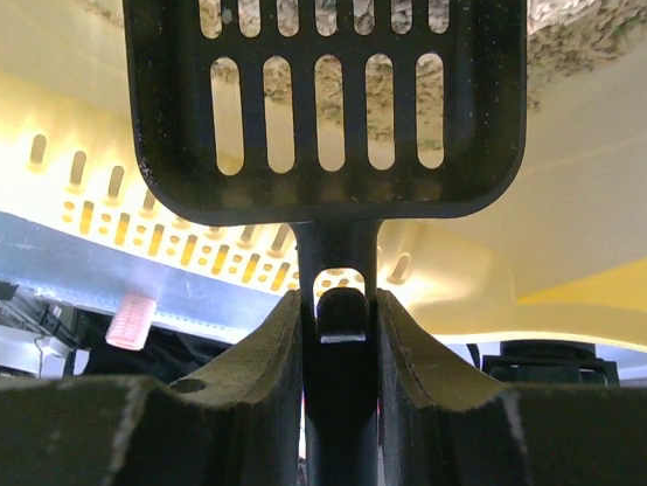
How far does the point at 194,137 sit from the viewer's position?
133 mm

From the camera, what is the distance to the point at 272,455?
0.076m

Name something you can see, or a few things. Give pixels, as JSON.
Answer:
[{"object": "scoop", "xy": [322, 89]}]

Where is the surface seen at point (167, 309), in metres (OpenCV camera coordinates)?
(-0.219, 0.093, 0.650)

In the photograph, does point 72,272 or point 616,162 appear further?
point 72,272

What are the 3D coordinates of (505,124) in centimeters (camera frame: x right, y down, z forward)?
(4.8, -3.2, 12.0)

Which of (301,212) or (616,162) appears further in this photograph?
(616,162)

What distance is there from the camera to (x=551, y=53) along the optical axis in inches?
6.76

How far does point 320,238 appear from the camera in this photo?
0.424ft

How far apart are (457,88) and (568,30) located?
6.2 centimetres

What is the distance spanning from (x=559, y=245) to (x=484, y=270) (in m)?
0.030

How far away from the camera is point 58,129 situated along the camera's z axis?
145mm

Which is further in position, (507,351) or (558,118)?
(507,351)

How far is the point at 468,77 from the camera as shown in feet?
0.438

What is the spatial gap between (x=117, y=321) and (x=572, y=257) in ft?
1.894

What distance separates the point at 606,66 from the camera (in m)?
0.170

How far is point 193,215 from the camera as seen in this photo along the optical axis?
0.120m

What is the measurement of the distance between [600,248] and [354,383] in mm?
101
